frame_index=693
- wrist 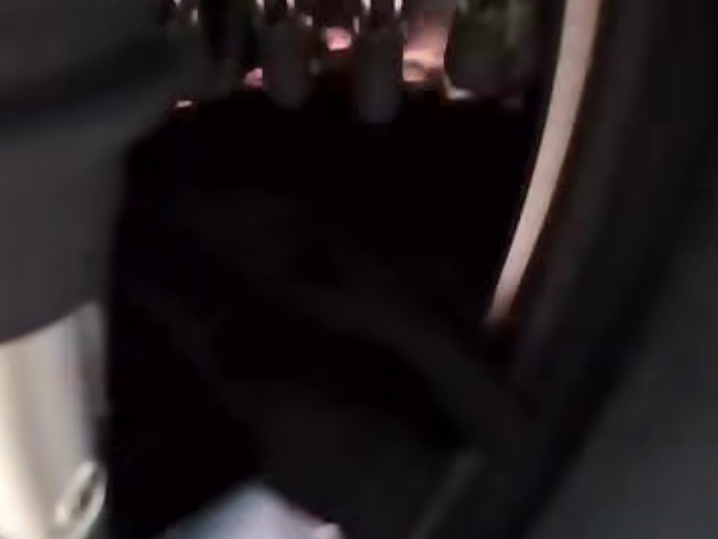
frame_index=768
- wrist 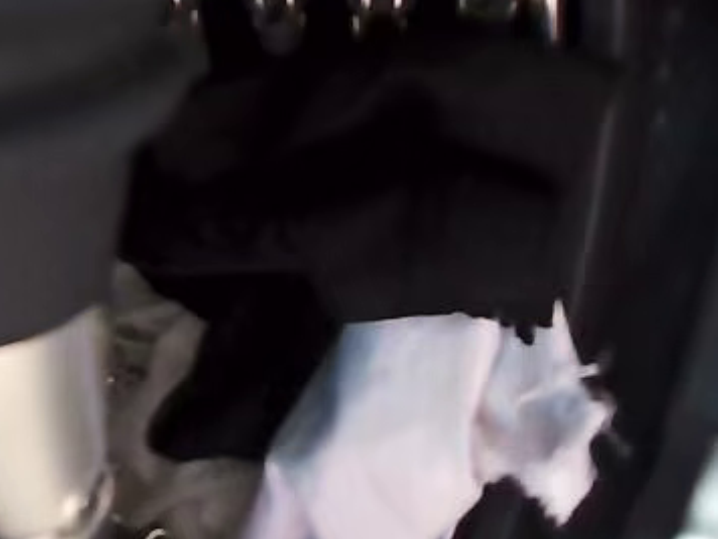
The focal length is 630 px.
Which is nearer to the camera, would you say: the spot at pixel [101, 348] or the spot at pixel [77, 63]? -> spot at pixel [77, 63]
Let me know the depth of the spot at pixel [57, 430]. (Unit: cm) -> 7.4
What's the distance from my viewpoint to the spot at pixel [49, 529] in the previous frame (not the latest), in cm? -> 8.7
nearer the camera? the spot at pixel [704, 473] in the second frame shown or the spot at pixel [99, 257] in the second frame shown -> spot at pixel [99, 257] in the second frame shown
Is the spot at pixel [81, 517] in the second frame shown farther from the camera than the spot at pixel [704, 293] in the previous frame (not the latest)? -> no
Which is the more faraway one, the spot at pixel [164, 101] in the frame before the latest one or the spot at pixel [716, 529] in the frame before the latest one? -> spot at pixel [716, 529] in the frame before the latest one
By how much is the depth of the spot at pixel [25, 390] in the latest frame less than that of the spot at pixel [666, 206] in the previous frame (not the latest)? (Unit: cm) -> 7.2
